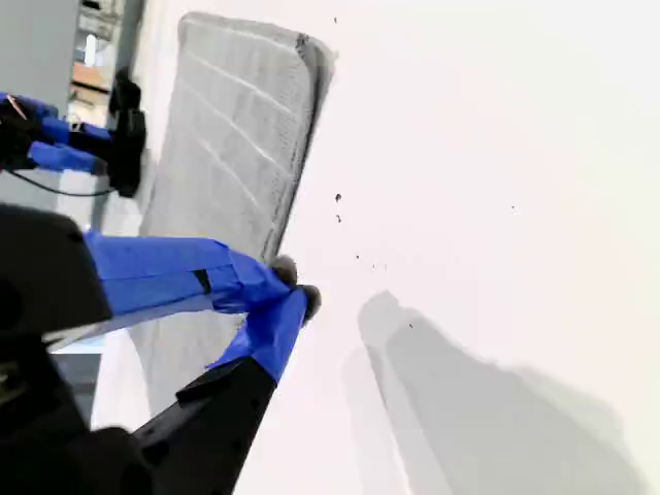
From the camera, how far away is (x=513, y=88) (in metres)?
0.106

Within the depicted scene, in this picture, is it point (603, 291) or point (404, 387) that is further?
point (404, 387)

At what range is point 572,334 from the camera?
9.3 cm

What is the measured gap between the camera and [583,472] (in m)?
0.089

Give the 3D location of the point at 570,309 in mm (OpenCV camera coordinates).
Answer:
(47, 13, 94)

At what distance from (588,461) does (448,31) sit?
0.107 meters

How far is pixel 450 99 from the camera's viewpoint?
0.125m

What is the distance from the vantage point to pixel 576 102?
9.4 centimetres

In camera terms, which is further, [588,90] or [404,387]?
[404,387]

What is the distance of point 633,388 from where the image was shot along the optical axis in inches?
3.29

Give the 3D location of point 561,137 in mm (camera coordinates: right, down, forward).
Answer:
(47, -22, 96)

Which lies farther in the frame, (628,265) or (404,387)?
(404,387)

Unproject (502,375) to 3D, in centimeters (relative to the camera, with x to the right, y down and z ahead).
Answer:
(3.8, 2.9, 10.5)

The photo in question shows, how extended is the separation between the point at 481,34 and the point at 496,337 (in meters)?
0.074

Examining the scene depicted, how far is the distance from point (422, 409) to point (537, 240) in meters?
0.055

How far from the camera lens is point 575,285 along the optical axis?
0.093 metres

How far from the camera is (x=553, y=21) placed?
0.099m

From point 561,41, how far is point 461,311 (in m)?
0.063

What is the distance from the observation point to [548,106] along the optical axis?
0.099 meters

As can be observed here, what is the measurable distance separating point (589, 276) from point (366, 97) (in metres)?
0.094
